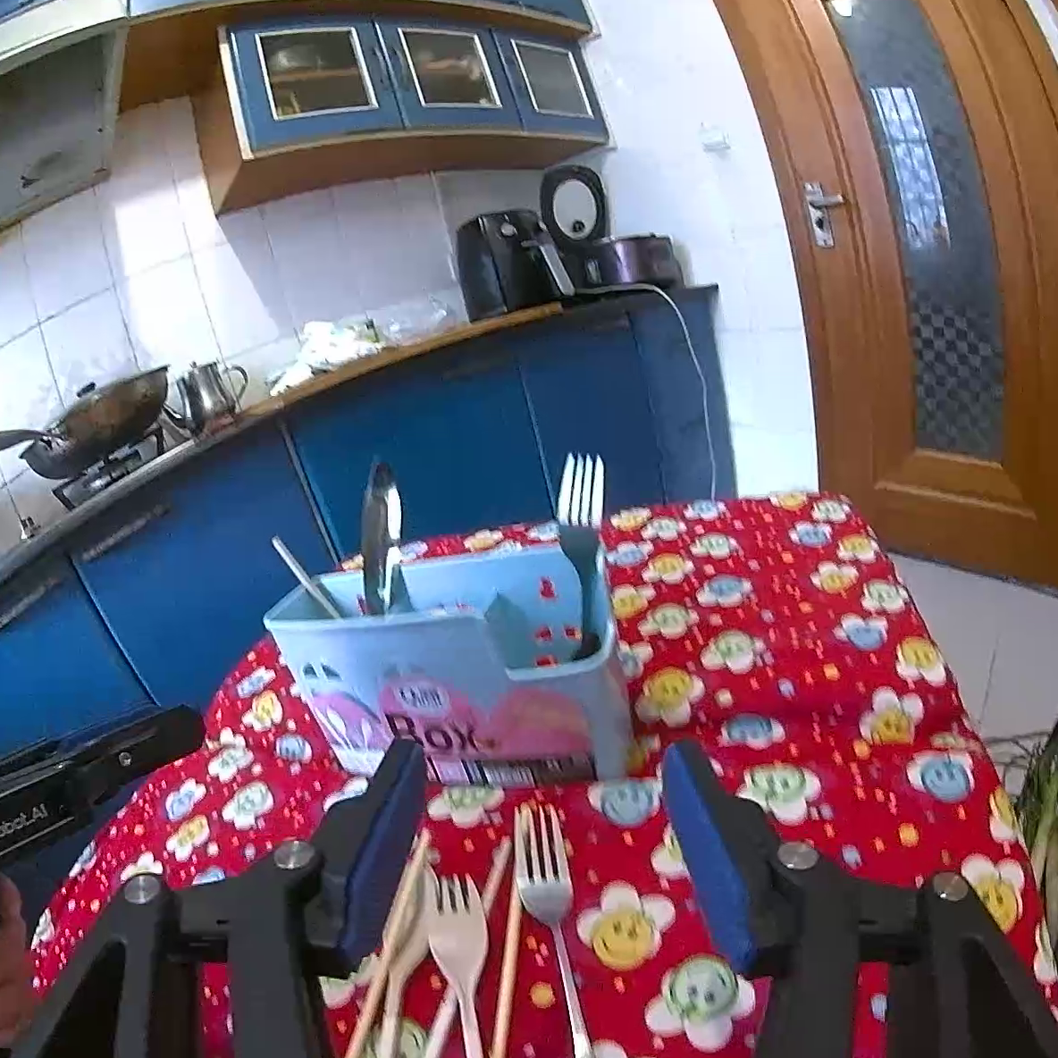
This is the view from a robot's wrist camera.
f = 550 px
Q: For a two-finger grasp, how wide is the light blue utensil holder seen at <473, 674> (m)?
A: 0.128 meters
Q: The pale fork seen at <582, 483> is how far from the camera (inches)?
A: 10.5 inches
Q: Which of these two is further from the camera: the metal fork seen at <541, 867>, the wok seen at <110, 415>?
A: the wok
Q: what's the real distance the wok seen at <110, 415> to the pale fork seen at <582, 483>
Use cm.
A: 84.8 centimeters
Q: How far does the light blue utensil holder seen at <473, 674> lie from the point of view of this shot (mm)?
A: 256 millimeters
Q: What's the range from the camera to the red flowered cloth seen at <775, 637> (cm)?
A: 32.9 centimeters
